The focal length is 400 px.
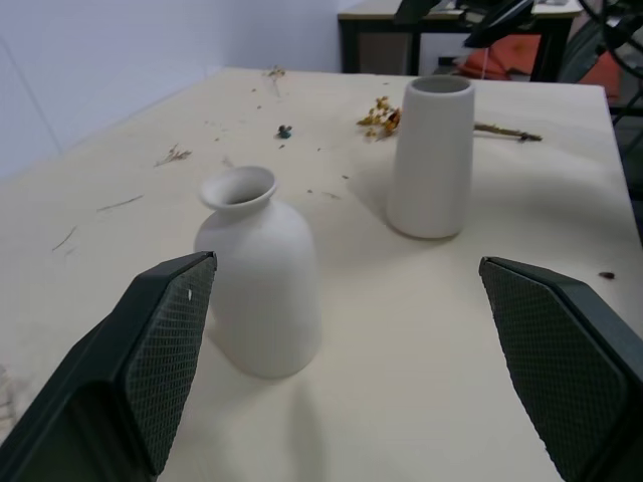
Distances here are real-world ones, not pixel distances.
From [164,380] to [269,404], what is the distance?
0.613ft

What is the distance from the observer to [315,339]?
260mm

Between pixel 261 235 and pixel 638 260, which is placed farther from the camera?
pixel 638 260

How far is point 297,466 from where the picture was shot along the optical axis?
212mm

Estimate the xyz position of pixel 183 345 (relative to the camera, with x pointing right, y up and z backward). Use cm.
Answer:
(-2.7, -2.1, -7.8)

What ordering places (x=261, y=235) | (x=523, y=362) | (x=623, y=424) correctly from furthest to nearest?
(x=261, y=235), (x=523, y=362), (x=623, y=424)

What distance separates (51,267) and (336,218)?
272 mm

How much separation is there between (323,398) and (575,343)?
19.7 cm

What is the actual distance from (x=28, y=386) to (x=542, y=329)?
1.021ft

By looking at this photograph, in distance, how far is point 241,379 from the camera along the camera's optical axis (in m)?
0.256

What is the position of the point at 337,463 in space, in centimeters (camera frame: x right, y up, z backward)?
(0.8, -11.9, -21.2)

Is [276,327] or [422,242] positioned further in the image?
[422,242]

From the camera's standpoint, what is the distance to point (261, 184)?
219 millimetres

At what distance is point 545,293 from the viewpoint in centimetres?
7.6

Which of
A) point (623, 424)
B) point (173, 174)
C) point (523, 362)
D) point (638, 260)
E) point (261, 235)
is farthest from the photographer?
point (173, 174)

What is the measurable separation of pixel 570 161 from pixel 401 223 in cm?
24.6

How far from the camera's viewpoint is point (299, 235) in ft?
0.737

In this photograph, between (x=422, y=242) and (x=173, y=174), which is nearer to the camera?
(x=422, y=242)

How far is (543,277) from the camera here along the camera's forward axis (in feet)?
0.261

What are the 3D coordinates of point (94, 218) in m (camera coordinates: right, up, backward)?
(-0.247, 0.026, -0.429)

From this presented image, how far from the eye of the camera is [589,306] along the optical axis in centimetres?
7.0

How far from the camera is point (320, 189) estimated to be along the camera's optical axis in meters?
0.437
